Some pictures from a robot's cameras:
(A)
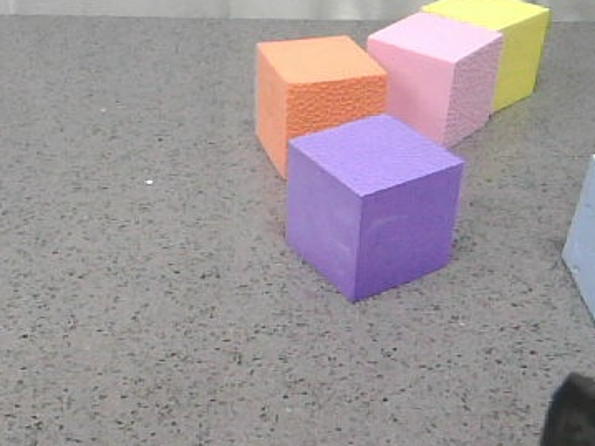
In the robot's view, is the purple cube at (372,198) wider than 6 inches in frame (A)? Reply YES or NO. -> NO.
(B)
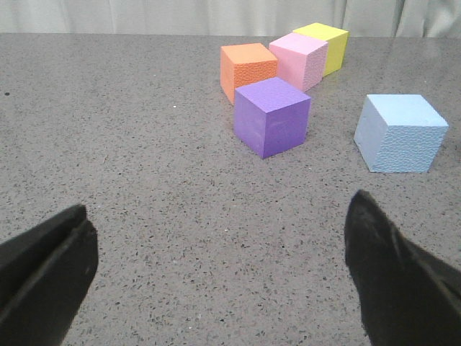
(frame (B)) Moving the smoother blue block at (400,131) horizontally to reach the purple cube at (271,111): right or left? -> Left.
